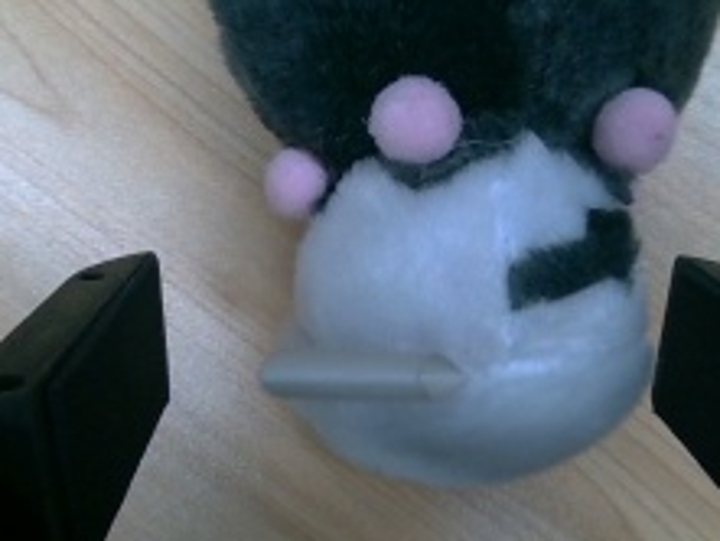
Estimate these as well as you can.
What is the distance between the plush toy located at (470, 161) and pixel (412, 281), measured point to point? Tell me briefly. approx 1.7 centimeters
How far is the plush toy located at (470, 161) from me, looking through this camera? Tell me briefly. Maybe 8.7 centimeters.
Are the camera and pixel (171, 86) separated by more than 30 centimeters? No
